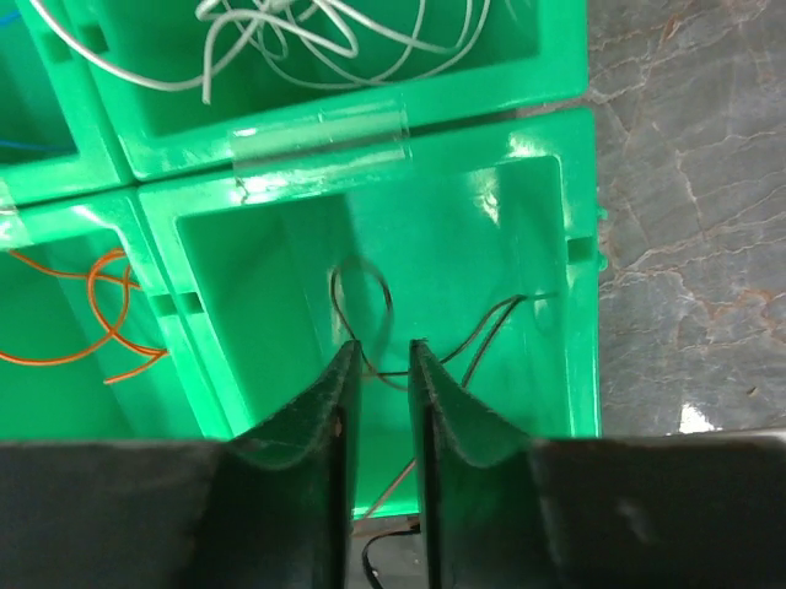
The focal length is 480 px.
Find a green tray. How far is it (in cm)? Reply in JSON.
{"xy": [470, 217], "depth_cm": 20.2}
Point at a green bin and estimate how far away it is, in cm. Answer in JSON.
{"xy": [47, 401], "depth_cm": 21.9}
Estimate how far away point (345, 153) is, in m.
0.120
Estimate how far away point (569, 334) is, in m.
0.136
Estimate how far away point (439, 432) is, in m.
0.081
